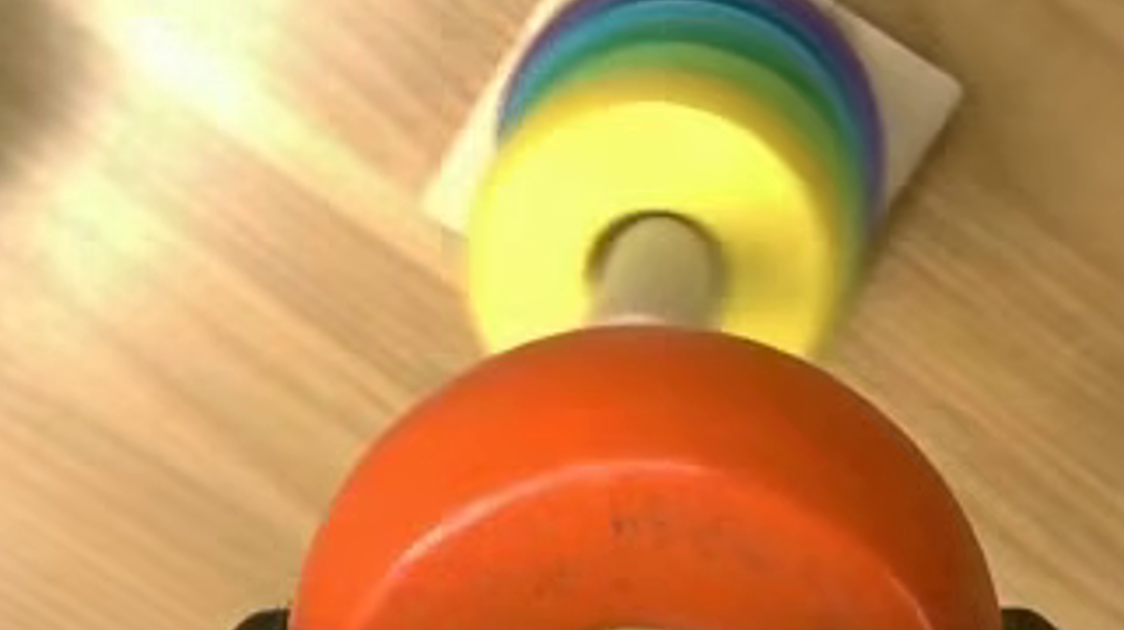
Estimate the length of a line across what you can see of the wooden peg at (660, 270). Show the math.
Actual span ≈ 1.6 cm
Edge pixels: (593, 267), (726, 273)
Span in the image = sqrt((726 - 593)^2 + (273 - 267)^2) = 133 px
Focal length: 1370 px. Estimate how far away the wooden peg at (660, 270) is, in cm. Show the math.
Distance from the camera = focal length * actual span / span in the image = 1370 * 1.6 / 133 = 16.5 cm
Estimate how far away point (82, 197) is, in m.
0.31
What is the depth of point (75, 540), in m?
0.33
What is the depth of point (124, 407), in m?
0.32
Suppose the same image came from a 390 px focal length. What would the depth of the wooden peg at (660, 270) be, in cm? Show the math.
Distance from the camera = focal length * actual span / span in the image = 390 * 1.6 / 133 = 4.7 cm
